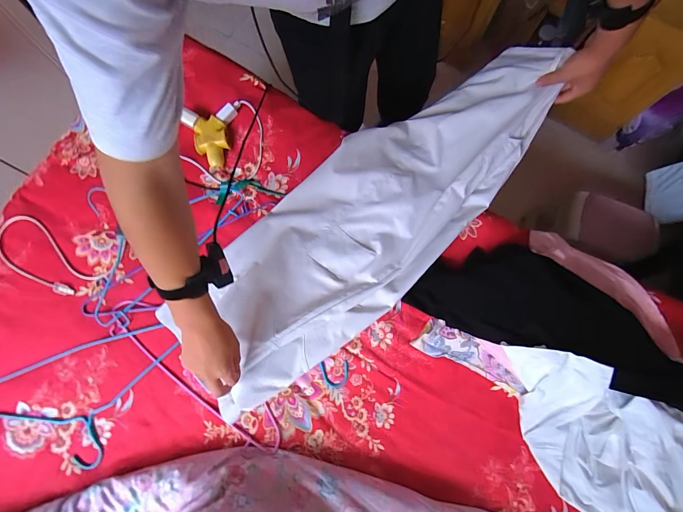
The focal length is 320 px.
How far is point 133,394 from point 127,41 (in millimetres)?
615

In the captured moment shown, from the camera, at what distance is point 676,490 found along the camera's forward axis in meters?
0.491

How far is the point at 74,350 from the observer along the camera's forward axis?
628 mm

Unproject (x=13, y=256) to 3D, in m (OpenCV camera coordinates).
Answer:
(-0.663, 0.000, 0.646)

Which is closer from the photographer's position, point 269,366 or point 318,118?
point 269,366

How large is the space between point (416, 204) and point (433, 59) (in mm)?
441

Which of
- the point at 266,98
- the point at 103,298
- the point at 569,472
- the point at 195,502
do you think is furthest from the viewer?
the point at 266,98

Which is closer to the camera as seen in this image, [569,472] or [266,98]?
[569,472]

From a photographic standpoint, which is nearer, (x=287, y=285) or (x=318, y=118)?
(x=287, y=285)

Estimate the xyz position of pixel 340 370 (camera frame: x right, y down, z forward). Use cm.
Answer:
(-0.2, 22.8, 63.6)

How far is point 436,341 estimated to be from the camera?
2.026 ft

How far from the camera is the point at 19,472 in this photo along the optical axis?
0.573 meters

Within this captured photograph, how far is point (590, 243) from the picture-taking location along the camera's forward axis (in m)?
1.166

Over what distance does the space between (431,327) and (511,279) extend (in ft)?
0.576

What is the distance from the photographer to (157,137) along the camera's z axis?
1.025 ft

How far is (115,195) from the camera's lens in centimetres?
34.9

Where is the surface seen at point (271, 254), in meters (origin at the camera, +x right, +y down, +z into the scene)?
(-0.143, -0.002, 0.656)

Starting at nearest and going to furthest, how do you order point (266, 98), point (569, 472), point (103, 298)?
point (569, 472)
point (103, 298)
point (266, 98)

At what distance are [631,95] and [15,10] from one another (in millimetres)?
1918

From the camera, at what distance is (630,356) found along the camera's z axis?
0.549m

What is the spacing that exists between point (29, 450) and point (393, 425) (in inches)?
26.51

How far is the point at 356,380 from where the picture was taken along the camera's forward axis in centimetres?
63.2

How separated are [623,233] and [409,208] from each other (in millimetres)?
932
